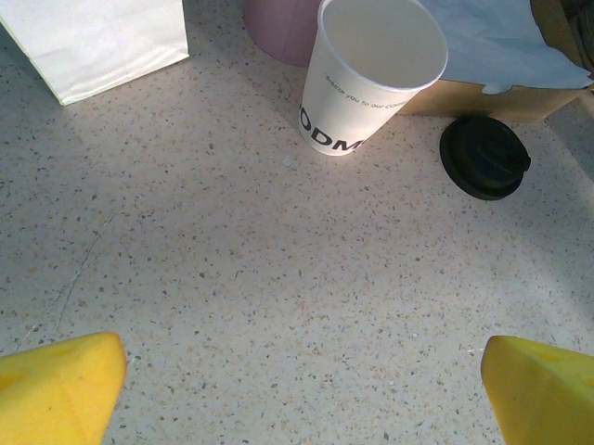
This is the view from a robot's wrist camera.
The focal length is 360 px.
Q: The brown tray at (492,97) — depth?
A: Approx. 33.3 cm
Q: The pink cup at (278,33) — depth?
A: Approx. 31.1 cm
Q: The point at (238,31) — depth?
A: Approx. 33.6 cm
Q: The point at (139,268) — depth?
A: Approx. 25.4 cm
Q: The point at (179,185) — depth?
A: Approx. 27.8 cm
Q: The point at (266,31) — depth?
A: Approx. 31.6 cm
